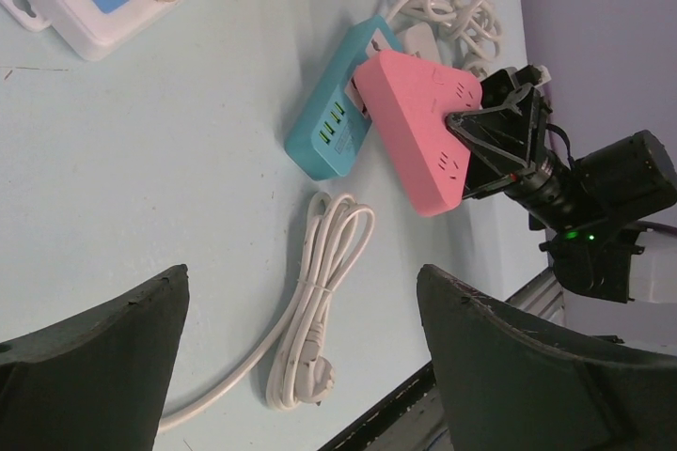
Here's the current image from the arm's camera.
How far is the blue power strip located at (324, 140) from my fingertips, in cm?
About 18.7 centimeters straight-line.
